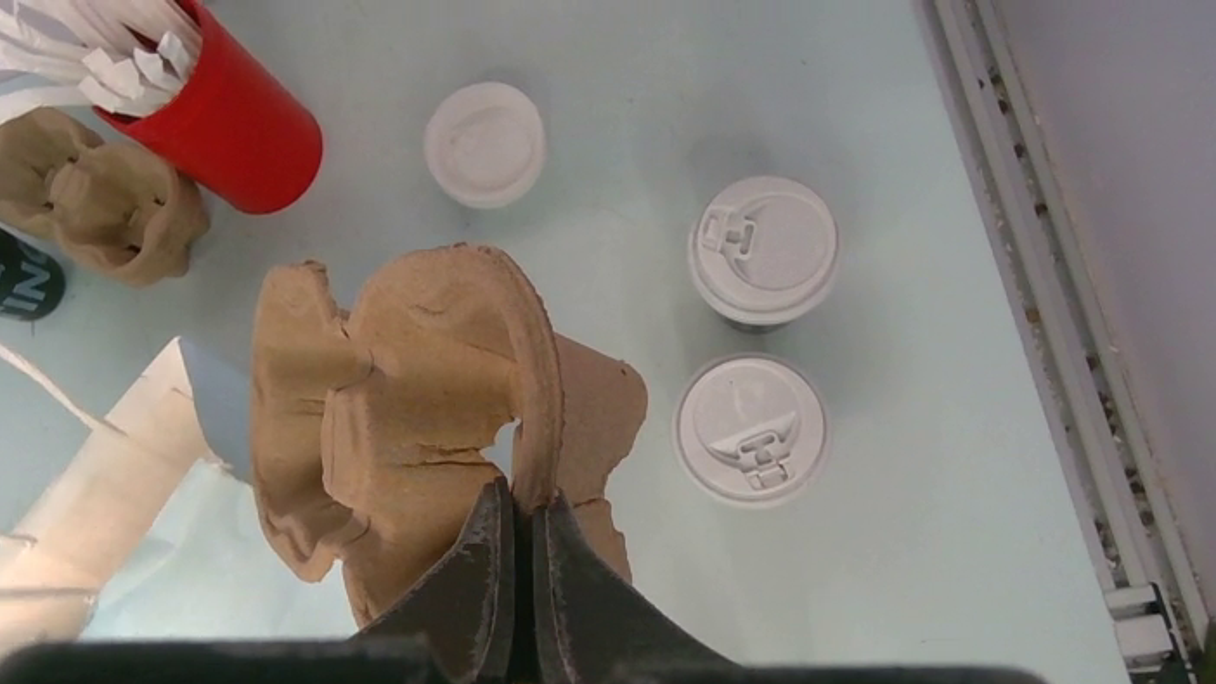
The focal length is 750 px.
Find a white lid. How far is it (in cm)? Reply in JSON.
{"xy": [482, 134], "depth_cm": 57.2}
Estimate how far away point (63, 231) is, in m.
0.604
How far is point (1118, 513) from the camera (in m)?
0.468
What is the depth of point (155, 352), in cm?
64.8
